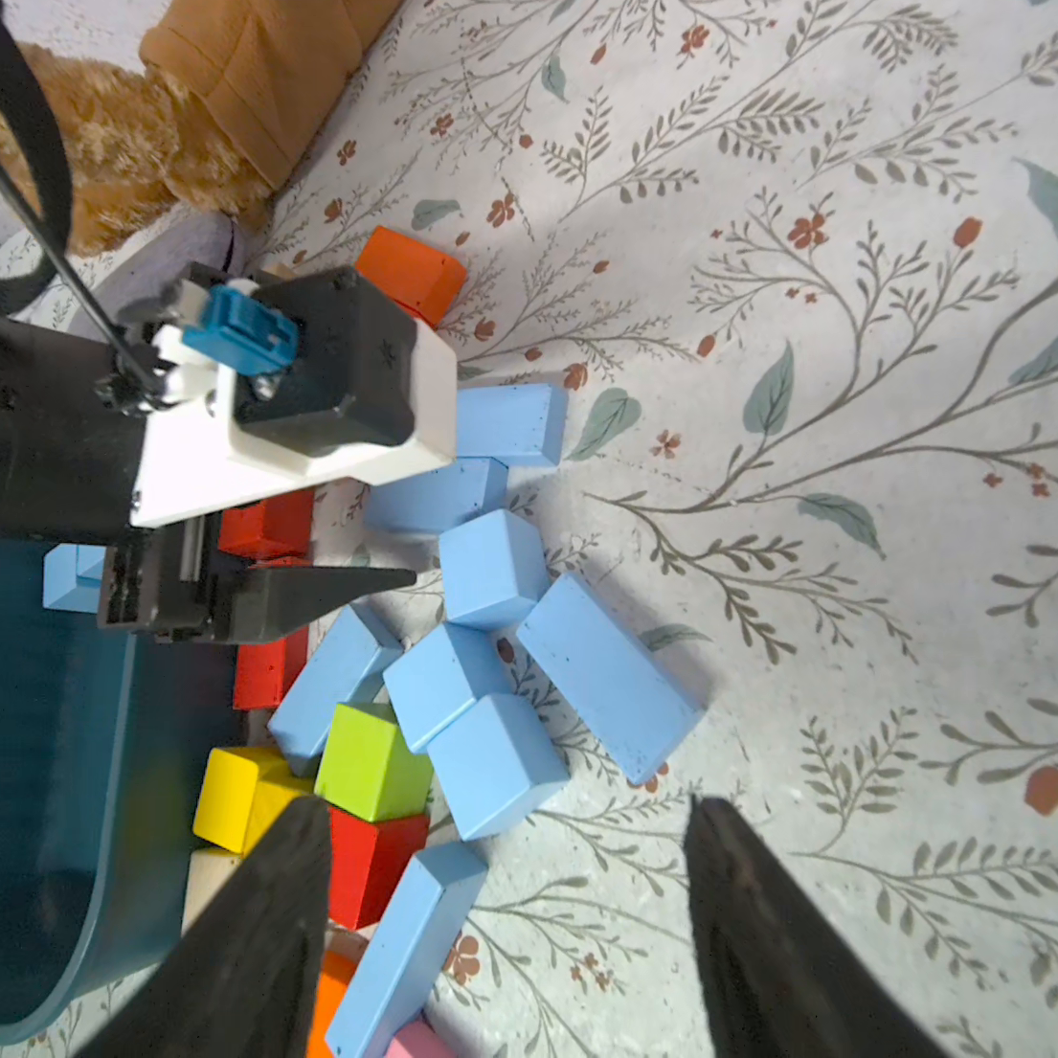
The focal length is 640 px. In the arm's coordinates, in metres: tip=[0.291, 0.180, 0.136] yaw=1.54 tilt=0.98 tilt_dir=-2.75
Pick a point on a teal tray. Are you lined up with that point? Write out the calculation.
Teal tray: at (24, 754)
Where the gripper would land if lowered straight down: (727, 803)
Gap right in the image ≈ -0.357 m
Gap up in the image ≈ 0.011 m
Image right, in the arm's axes = (cos(yaw), sin(yaw)) = (cos(1.54), sin(1.54)) = (0.031, 1.000)
Image up, in the arm's axes = (-sin(yaw), cos(yaw)) = (-1.000, 0.031)
Move = gap right * image right + gap up * image up = -0.357 * (0.031, 1.000) + 0.011 * (-1.000, 0.031) = (-0.022, -0.357) m
Goal = tip + move = (0.291, 0.180) + (-0.022, -0.357) = (0.269, -0.177) m
Length of the move = sqrt((-0.022)^2 + (-0.357)^2) = 0.358 m
Lined up (within 0.02 m)? 0.358 >= 0.02, so no
